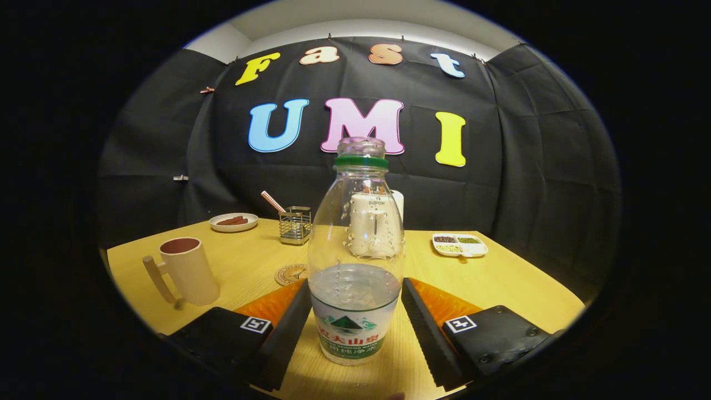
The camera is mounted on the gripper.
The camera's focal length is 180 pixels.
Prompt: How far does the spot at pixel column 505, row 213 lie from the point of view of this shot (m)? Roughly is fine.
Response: Around 0.68 meters

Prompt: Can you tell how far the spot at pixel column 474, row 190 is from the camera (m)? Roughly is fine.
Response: Around 0.71 meters

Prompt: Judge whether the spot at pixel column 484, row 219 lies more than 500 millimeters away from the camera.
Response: Yep

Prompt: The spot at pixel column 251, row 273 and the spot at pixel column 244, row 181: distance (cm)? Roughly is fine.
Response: Around 67 centimeters

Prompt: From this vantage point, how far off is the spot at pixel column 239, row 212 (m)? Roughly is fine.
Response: Around 0.81 meters

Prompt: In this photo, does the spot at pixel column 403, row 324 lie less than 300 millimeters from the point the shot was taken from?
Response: Yep

